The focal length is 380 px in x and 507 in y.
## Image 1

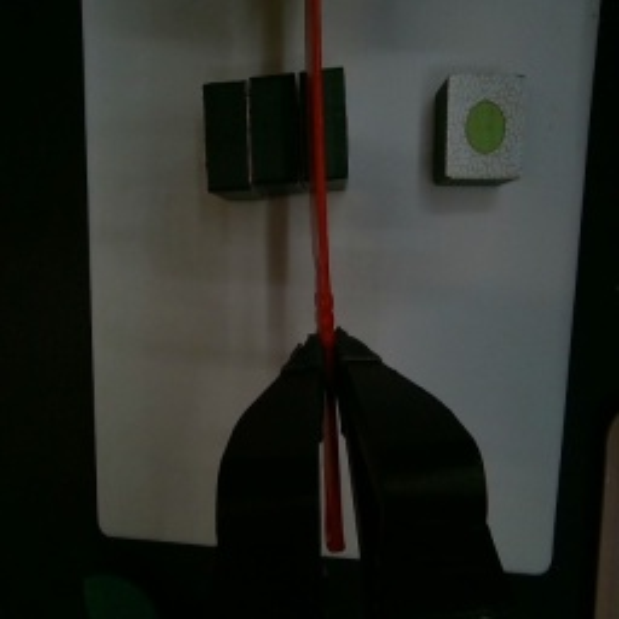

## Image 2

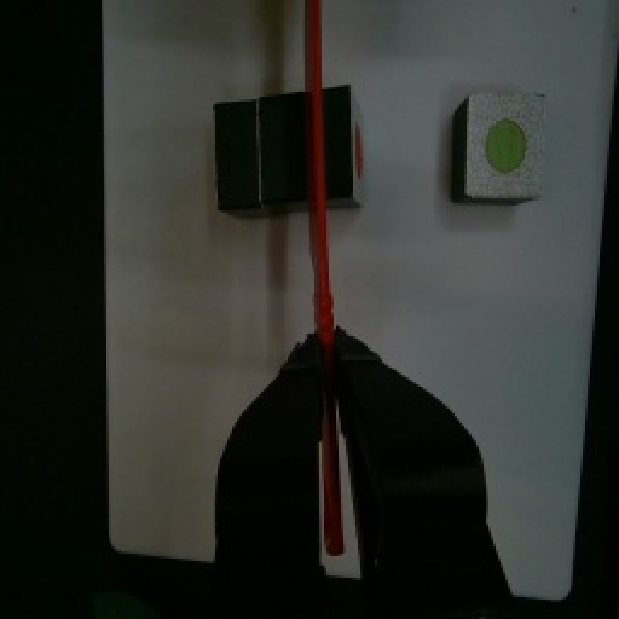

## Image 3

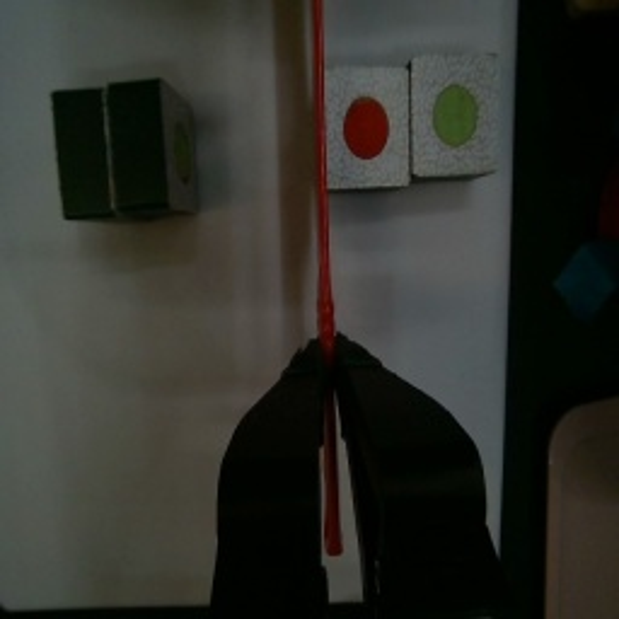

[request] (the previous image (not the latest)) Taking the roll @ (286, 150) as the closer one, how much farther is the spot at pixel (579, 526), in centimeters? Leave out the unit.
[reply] 5
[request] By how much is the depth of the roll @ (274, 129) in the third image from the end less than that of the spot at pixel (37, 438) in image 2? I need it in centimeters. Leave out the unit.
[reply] 6
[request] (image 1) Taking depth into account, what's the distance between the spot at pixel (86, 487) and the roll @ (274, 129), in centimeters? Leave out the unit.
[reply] 20
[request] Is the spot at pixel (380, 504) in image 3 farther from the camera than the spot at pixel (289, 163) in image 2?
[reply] no
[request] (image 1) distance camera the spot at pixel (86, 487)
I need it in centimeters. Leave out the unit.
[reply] 23
